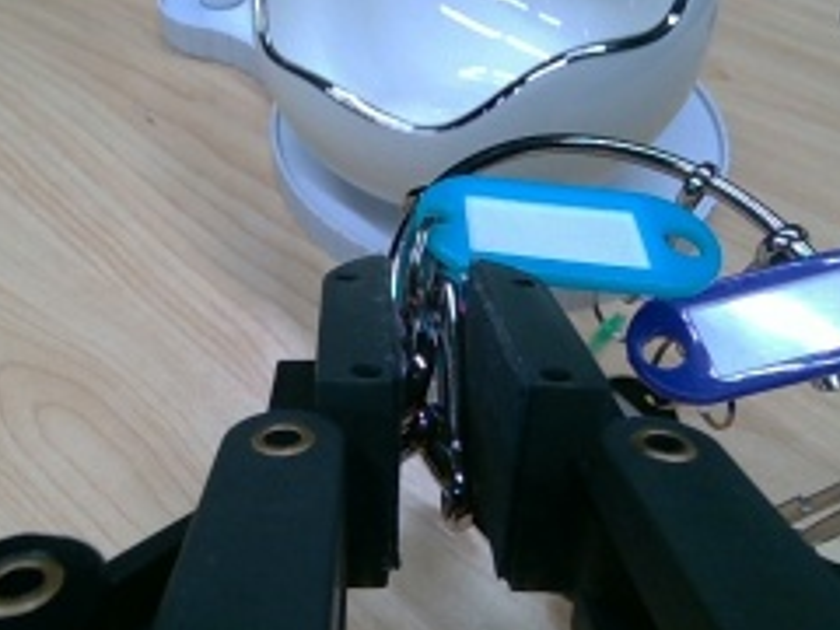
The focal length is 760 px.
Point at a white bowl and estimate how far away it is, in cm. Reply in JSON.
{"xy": [484, 8], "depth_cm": 28.3}
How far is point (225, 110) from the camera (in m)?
0.32
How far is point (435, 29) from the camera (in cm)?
28.0
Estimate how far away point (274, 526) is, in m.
0.06
